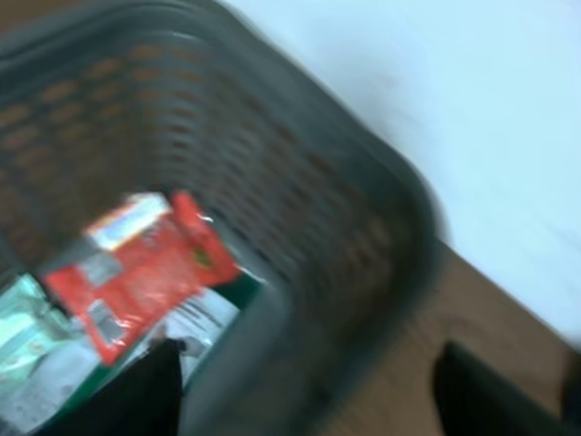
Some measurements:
Along the optical axis, the point at (240,89) lies beyond the point at (10,113) by 4.8 centimetres.
Checking the point at (102,281) against the point at (315,125), the farther from the camera turns out to be the point at (102,281).
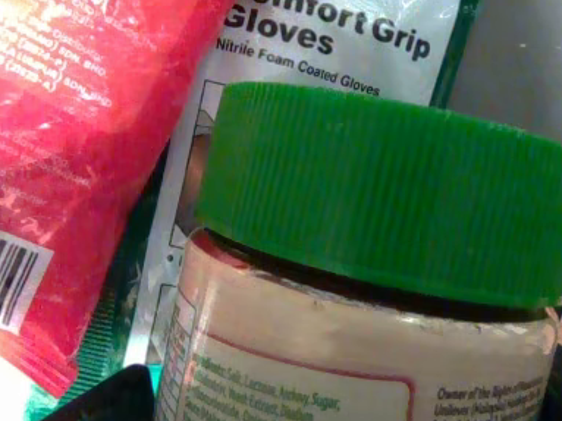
Along the optical axis, the point at (457,110) lies beyond the point at (110,408) by 4.0 centimetres.
Checking the point at (151,345) against the point at (60,184), the farther from the camera turns out to be the point at (151,345).
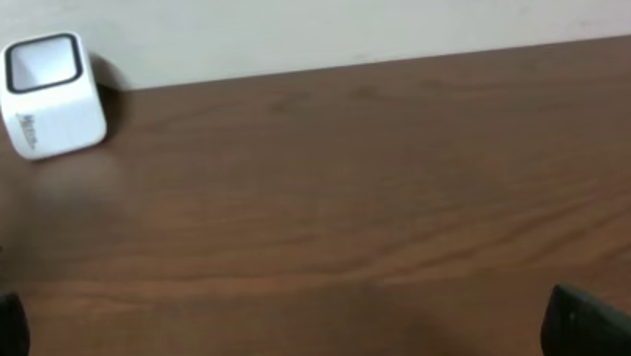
Checking the point at (247,183) against the point at (612,334), the farther from the camera turns out to be the point at (247,183).
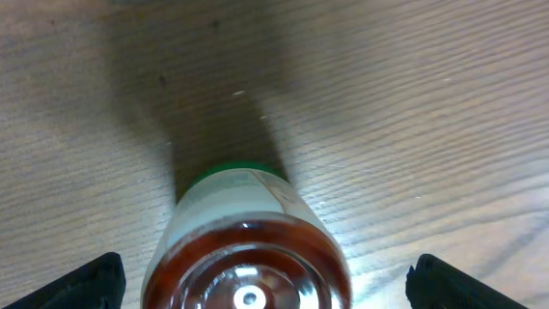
Checking the point at (494,140) against the point at (68,225), the farther from the camera turns out to be the point at (494,140).
